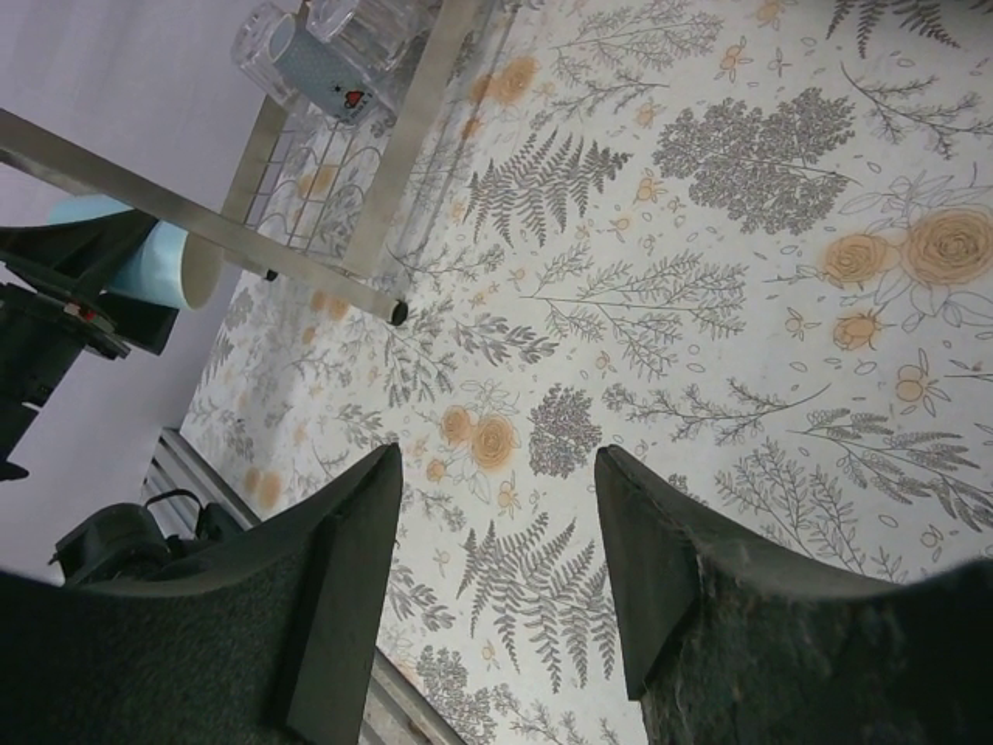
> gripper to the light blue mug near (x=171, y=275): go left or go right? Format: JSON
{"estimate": "left"}
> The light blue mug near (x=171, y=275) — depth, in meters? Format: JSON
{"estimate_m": 0.441}
